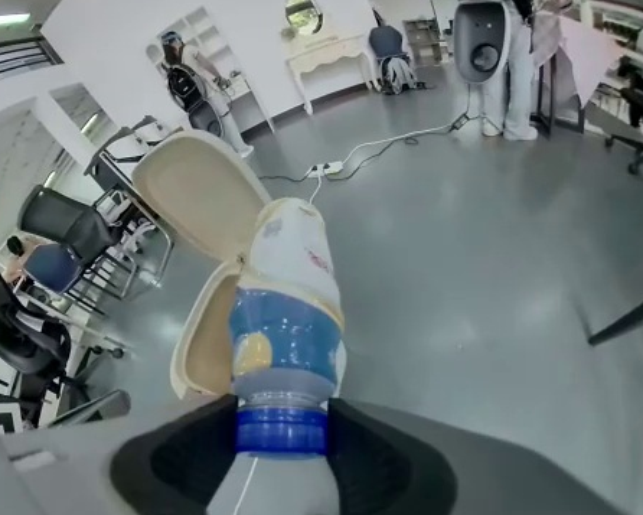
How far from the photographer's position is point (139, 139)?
1954 mm

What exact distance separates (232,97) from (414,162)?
7.090 feet

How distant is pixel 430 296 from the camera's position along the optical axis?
679 mm

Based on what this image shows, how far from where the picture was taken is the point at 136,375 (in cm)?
78.4

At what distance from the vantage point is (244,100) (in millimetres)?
2763

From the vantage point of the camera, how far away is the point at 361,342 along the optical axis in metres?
0.64

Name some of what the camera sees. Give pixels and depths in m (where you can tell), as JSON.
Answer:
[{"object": "bottle", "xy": [283, 300]}, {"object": "bin", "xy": [199, 336], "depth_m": 0.333}]

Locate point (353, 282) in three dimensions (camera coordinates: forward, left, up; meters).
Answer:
(0.802, -0.120, -0.088)

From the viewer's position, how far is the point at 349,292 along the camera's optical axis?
77.6 centimetres

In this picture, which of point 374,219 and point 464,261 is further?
point 374,219

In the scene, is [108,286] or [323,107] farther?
[323,107]

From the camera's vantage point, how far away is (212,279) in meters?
0.38

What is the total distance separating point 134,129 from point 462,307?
3.67 m

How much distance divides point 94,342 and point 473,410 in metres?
2.33

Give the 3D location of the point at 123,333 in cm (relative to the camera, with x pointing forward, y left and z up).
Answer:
(103.9, 131.8, -47.9)

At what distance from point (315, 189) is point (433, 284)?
0.88 m

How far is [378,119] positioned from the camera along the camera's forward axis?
1.86 meters

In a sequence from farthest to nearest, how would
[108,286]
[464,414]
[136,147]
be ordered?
1. [136,147]
2. [108,286]
3. [464,414]
